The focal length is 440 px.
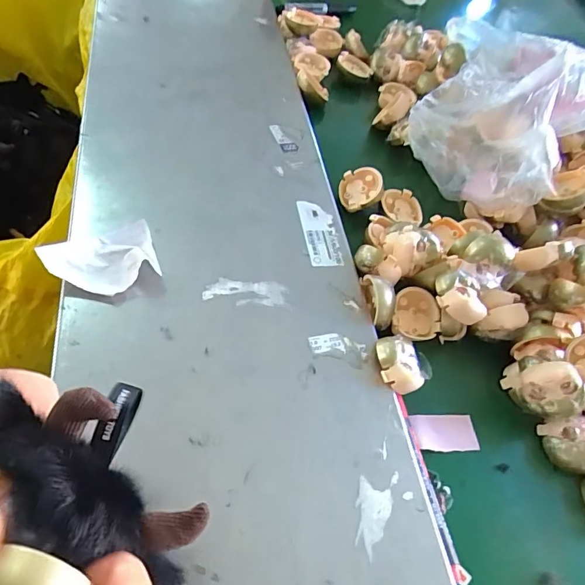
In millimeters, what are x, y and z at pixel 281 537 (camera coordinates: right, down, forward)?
(-7, 147, 264)

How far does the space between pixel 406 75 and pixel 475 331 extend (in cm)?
40.9

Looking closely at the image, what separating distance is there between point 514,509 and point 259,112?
1.494 ft

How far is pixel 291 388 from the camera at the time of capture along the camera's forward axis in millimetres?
319

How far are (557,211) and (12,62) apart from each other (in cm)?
93.1

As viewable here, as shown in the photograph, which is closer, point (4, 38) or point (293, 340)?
point (293, 340)

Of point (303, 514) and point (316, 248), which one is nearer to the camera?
point (303, 514)

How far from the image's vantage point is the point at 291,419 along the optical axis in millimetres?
305

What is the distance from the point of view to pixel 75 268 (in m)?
0.328

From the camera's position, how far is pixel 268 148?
468 mm

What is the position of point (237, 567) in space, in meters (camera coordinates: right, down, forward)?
(-0.031, 0.158, 0.252)

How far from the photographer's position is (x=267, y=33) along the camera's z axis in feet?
2.008

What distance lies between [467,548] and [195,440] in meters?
0.205

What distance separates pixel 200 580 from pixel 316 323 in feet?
0.617

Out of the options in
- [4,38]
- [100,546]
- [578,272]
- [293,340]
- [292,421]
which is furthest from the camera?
[4,38]

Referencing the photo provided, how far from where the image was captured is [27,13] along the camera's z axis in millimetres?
777

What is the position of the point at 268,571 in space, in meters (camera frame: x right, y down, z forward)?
(-0.014, 0.162, 0.253)

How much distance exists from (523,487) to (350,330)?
18.4cm

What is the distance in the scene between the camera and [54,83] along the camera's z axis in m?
0.835

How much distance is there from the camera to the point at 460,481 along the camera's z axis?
0.336m

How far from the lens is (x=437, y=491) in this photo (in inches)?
12.64

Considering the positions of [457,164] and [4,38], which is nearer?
[457,164]

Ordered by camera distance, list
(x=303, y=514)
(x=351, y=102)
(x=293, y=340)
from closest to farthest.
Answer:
(x=303, y=514) → (x=293, y=340) → (x=351, y=102)
